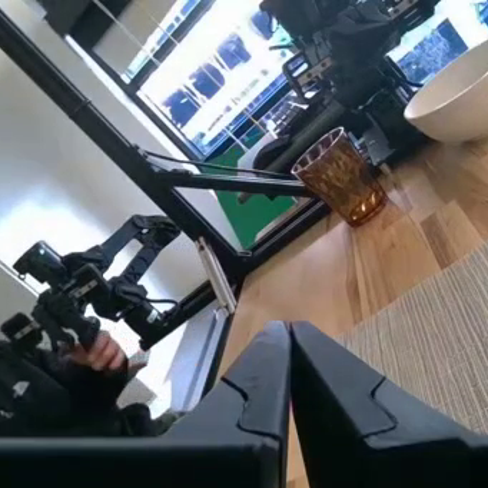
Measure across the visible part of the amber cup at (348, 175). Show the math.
True span ≈ 7.5 cm
Opposite edges: (324, 200), (364, 159)
Span in the image = √((364 - 324)² + (200 - 159)²) = 57 px
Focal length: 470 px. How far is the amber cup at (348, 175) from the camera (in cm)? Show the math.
Depth = focal length · true span / span in the image = 470 · 7.5 / 57 = 61.8 cm
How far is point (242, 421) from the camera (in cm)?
6.1
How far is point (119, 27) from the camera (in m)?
3.224
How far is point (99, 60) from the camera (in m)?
3.350
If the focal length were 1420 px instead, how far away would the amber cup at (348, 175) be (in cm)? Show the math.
Depth = focal length · true span / span in the image = 1420 · 7.5 / 57 = 186.8 cm
